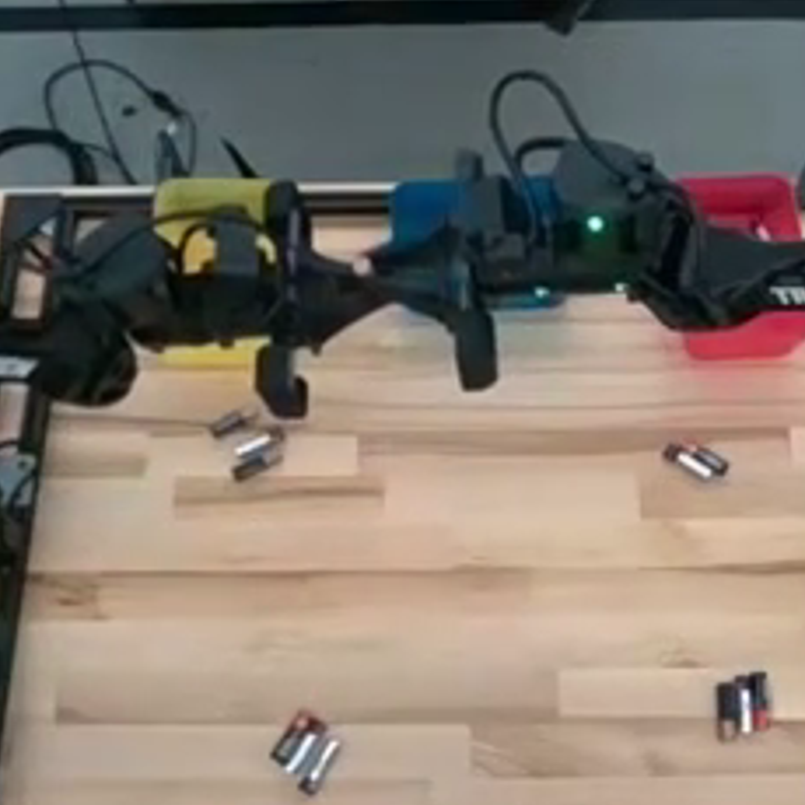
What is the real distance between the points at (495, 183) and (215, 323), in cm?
24.8
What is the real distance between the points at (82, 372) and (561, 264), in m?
0.37
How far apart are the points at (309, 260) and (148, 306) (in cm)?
12.5
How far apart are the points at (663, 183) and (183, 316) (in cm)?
37.6
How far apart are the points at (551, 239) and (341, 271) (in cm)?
16.7
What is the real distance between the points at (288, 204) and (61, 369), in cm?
21.2
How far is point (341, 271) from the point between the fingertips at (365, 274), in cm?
2.3
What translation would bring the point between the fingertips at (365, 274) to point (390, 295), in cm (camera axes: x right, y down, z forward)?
1.9, 1.7, -1.1
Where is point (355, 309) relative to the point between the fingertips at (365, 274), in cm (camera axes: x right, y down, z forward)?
-0.9, 2.6, 0.8
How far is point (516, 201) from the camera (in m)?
0.80
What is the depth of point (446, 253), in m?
0.86
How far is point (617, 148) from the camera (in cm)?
75.7
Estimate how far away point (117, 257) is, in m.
0.79
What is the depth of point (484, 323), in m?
0.79
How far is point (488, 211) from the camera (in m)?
0.77
